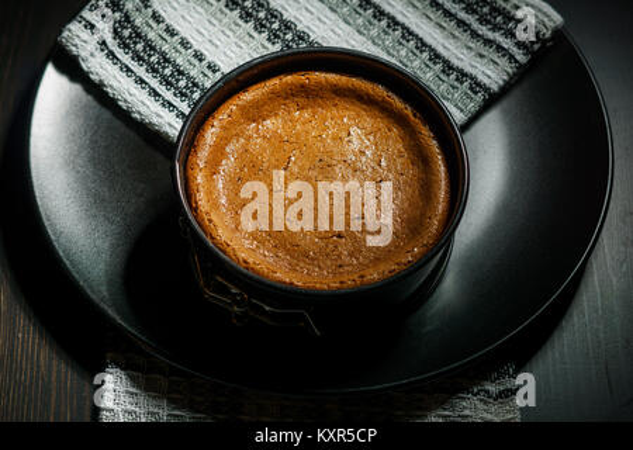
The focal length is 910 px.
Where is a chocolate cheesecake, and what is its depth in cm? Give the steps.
Position in the image: (315, 156)
Endpoints: (186, 165), (448, 196)
Size in pixels = √((448 − 186)² + (196 − 165)²) = 264 px
Physical size ≈ 11.2 cm
Distance from the camera = focal length × physical size / size in pixels = 910 × 11.2 / 264 = 38.6 cm
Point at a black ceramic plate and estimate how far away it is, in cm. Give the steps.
Position in the image: (443, 335)
Endpoints: (55, 246), (599, 225)
Size in pixels = √((599 − 55)² + (246 − 225)²) = 544 px
Physical size ≈ 25.1 cm
Distance from the camera = focal length × physical size / size in pixels = 910 × 25.1 / 544 = 42.0 cm
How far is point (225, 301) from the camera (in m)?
0.405
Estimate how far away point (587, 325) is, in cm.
45.6
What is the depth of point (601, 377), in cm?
45.2
